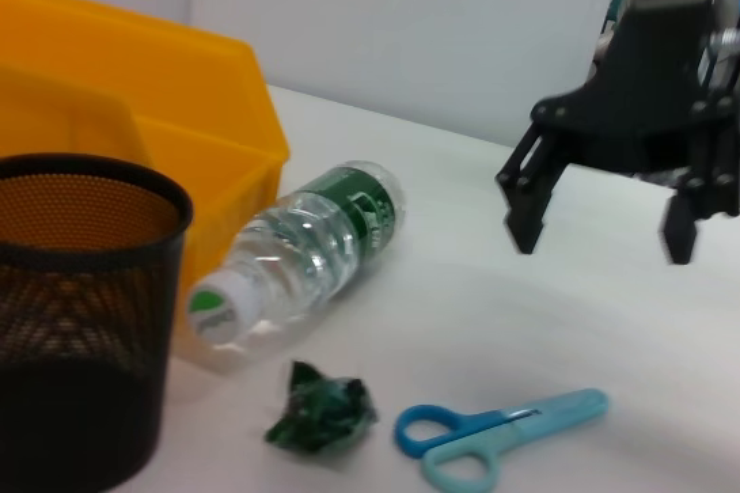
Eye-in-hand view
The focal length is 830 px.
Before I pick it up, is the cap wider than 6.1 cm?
No.
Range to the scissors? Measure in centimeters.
The scissors sits about 37.4 cm away.
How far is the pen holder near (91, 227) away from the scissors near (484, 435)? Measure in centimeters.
About 19.2 cm.
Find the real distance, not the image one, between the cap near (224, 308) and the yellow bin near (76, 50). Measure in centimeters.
Around 21.8 cm, point to point.
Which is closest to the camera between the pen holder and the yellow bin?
Looks like the pen holder.
